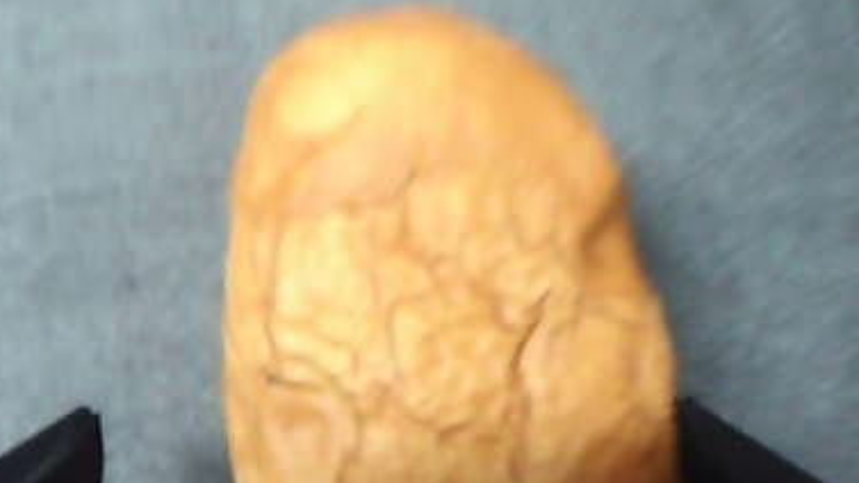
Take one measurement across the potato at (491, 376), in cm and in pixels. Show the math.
True size ≈ 4.8 cm
Opposite edges: (224, 395), (674, 364)
Size in the image = √((674 - 224)² + (395 - 364)²) = 451 px
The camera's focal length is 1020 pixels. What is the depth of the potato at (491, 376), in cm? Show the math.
Depth = focal length × true size / size in the image = 1020 × 4.8 / 451 = 10.9 cm
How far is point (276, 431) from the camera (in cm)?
10.3
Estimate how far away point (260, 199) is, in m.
0.113
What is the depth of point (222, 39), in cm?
16.2
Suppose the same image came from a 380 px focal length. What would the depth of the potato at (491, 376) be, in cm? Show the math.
Depth = focal length × true size / size in the image = 380 × 4.8 / 451 = 4.0 cm
